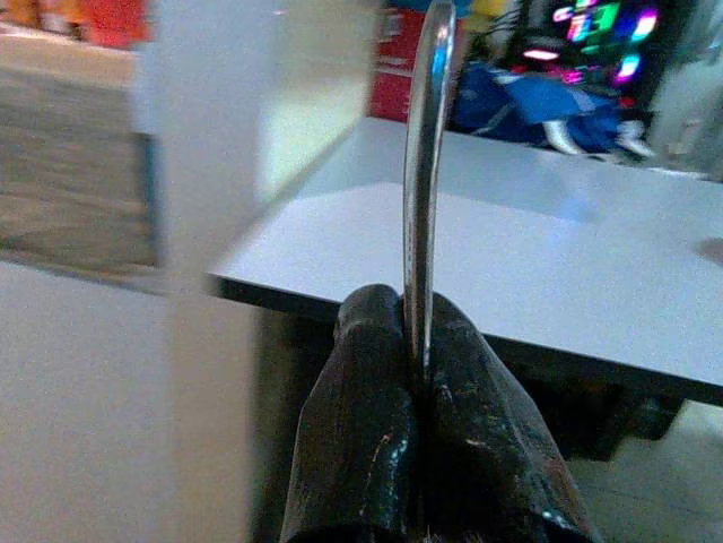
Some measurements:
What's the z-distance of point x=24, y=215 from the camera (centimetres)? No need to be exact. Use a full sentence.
Point x=24, y=215 appears at a camera distance of 42 cm.
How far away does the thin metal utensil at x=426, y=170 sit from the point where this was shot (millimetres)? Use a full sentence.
The thin metal utensil at x=426, y=170 sits 63 mm from the camera.
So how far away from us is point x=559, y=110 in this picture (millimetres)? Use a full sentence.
In camera coordinates, point x=559, y=110 has a depth of 948 mm.
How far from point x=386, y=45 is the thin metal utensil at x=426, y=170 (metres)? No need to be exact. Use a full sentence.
The vector from the thin metal utensil at x=426, y=170 to point x=386, y=45 has a length of 0.89 m.
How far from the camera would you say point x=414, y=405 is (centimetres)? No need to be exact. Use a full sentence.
From the viewpoint of this photo, point x=414, y=405 is 6 cm away.
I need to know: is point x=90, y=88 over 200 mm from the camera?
Yes.
